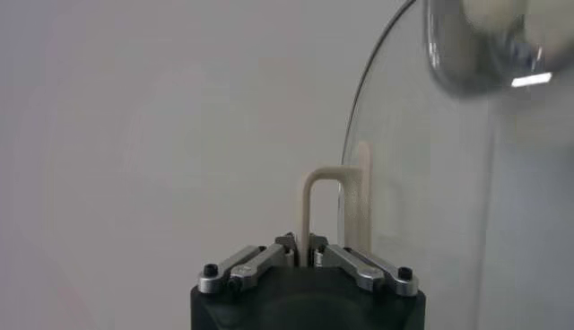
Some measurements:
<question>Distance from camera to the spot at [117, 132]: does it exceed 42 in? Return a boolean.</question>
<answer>false</answer>
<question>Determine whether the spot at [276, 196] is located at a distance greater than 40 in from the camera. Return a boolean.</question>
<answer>false</answer>
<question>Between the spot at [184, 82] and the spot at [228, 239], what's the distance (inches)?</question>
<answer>12.7 in</answer>
